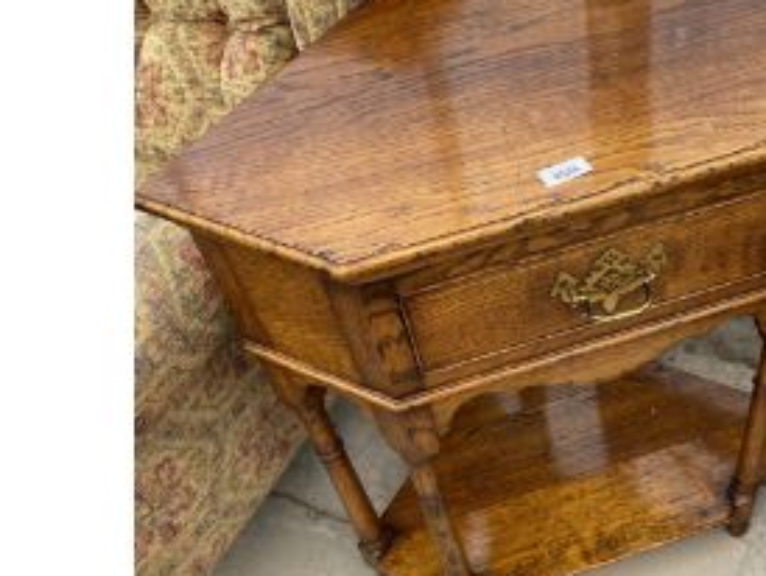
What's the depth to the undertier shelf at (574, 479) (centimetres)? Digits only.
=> 136.0
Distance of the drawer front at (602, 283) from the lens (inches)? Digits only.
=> 34.5
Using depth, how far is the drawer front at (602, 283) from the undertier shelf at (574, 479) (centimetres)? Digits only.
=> 54.6
